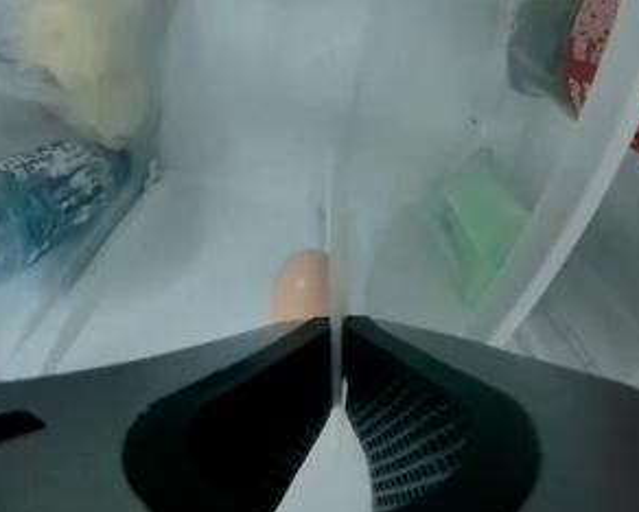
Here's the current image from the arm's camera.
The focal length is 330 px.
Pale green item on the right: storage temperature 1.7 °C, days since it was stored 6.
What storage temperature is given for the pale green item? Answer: The storage temperature given is 1.7 °C.
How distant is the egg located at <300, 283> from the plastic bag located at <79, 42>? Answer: Estimated: 0.211 meters.
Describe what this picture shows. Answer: A gripper with black ridged jaws reaches into a pale container with clear dividers, towards an egg-like object, with plastic-wrapped items on the left and green and red items on the right.
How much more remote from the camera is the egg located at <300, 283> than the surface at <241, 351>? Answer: 0.056 meters.
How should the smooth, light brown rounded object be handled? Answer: Gently, as it may crack
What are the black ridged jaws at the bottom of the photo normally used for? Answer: Gripping and picking things up
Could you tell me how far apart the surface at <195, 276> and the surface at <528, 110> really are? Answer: I get 0.361 meters.
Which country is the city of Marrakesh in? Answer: Morocco
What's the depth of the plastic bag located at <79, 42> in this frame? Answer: That's 0.163 meters.
